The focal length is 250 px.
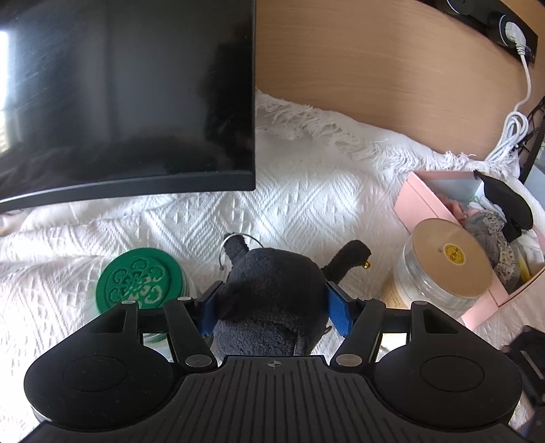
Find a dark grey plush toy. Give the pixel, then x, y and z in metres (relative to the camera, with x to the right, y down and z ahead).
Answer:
(273,293), at (-0.001, 0.033, 0.122)

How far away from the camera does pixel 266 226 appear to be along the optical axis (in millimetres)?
264

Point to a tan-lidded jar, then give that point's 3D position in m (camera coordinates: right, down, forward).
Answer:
(446, 259), at (0.114, 0.022, 0.140)

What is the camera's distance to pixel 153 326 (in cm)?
8.1

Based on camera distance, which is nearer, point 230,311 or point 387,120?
point 230,311

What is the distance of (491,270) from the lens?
13.4 cm

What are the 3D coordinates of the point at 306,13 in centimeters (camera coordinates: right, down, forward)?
(3.7, -24.8, 21.9)

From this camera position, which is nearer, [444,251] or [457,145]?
[444,251]

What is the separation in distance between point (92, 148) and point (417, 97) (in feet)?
1.34

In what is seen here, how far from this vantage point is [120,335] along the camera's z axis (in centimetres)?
6.6

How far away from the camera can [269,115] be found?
10.06 inches

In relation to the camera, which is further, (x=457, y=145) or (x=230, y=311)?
(x=457, y=145)

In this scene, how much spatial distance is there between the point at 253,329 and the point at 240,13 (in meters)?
0.19

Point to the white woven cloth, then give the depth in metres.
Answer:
(290,204), 0.268 metres

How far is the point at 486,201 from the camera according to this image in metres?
0.25

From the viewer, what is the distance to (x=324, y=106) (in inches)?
12.06

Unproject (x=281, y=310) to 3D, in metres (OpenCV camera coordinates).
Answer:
(0.003, 0.040, 0.116)

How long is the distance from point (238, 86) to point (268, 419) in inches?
7.16

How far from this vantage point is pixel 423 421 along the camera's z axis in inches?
1.40

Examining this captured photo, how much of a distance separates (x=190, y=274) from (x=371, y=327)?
0.19 m
